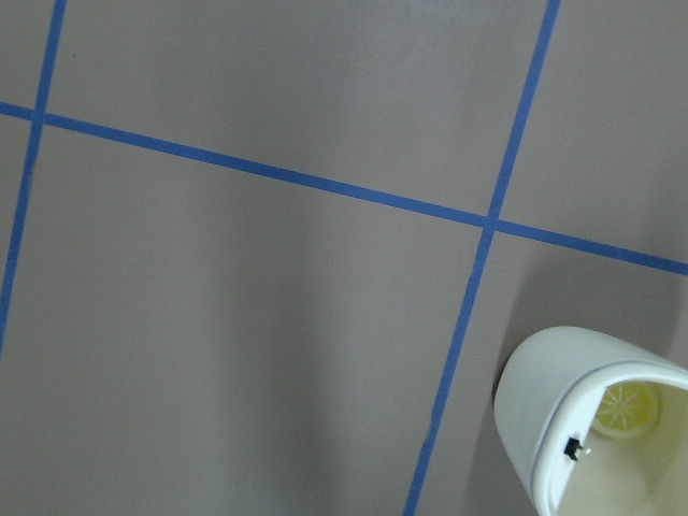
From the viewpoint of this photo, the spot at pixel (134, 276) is 43.9 cm away.
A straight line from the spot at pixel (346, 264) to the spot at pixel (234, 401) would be 16.1 cm long.
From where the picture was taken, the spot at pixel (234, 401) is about 44.9 cm away.
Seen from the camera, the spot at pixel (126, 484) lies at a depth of 46.0 cm.
